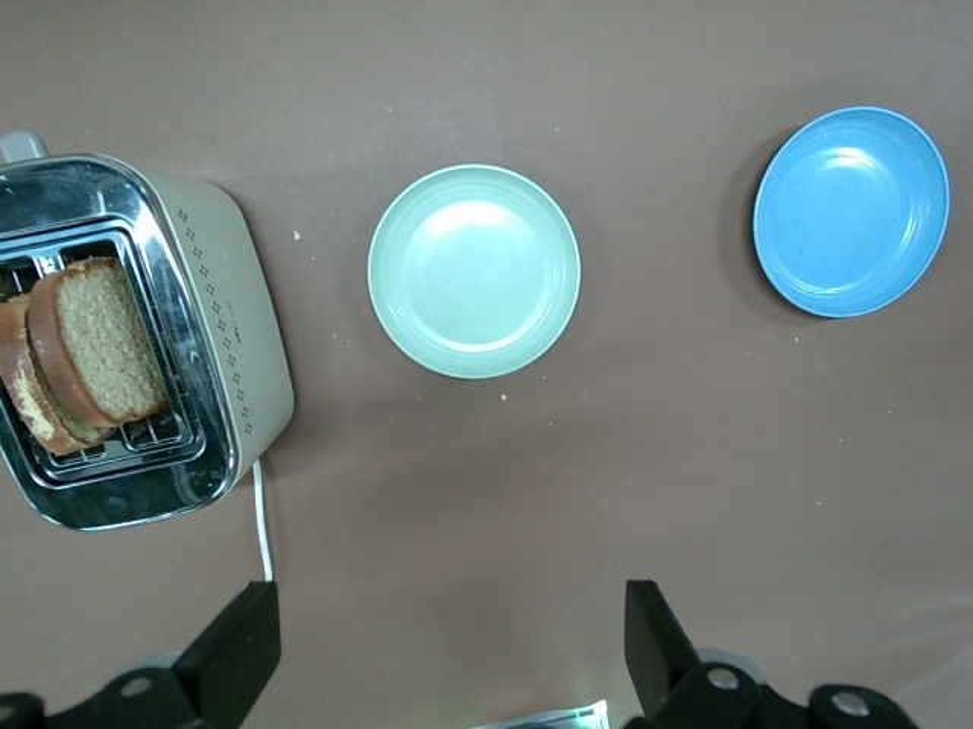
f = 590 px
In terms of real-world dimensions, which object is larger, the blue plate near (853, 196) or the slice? blue plate
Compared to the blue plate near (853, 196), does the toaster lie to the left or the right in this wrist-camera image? left
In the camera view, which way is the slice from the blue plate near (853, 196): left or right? left
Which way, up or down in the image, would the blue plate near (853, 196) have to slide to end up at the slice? down
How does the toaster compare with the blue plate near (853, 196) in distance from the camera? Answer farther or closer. closer
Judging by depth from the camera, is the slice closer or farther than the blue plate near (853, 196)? closer
